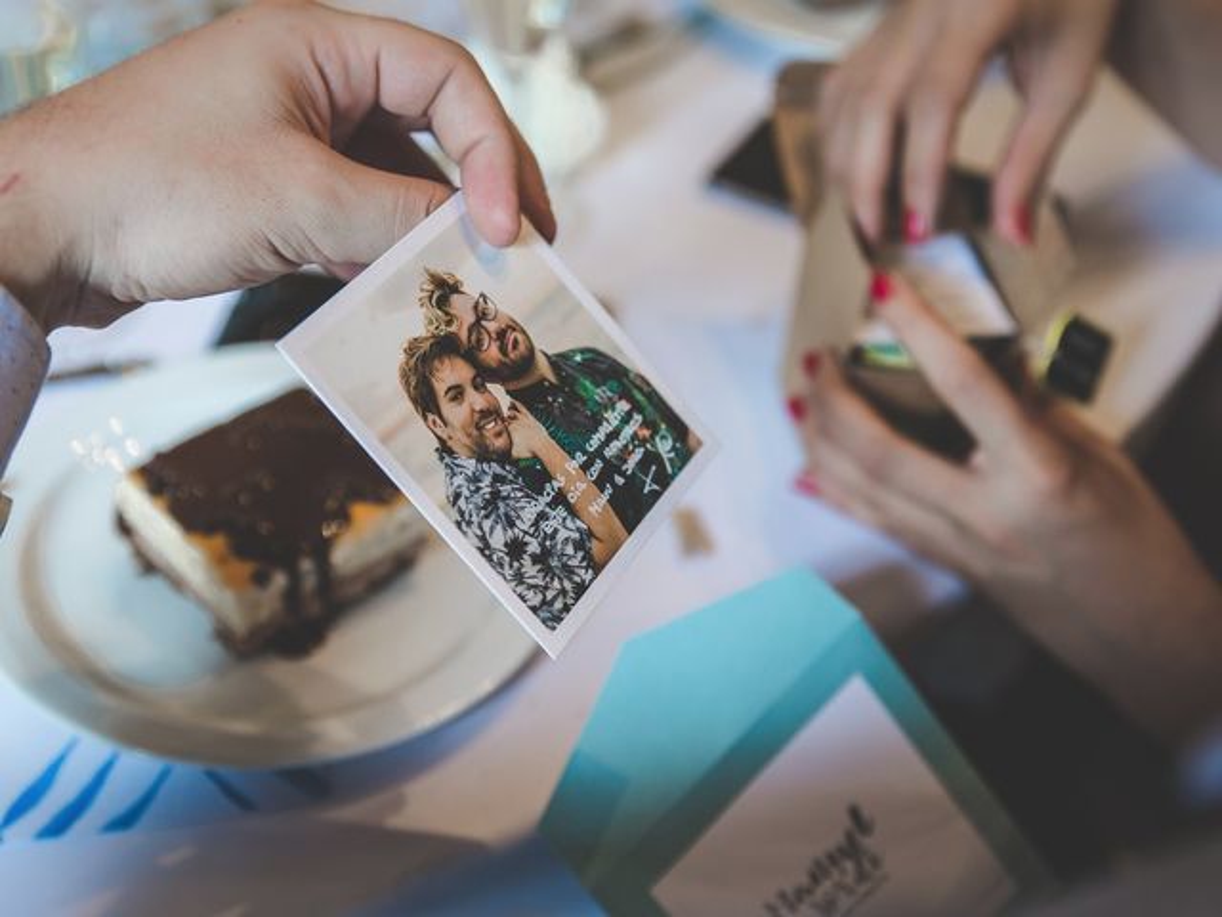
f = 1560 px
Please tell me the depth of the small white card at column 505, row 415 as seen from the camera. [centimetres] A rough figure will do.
Depth: 38 centimetres.

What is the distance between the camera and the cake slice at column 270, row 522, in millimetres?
Close to 507 millimetres.

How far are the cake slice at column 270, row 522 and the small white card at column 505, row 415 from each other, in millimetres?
Straight line: 158 millimetres.

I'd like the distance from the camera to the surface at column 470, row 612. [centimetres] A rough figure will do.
52 centimetres, roughly.

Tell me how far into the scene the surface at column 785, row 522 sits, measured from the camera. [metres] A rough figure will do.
It's about 0.58 metres away.

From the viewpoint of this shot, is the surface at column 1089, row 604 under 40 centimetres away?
No.

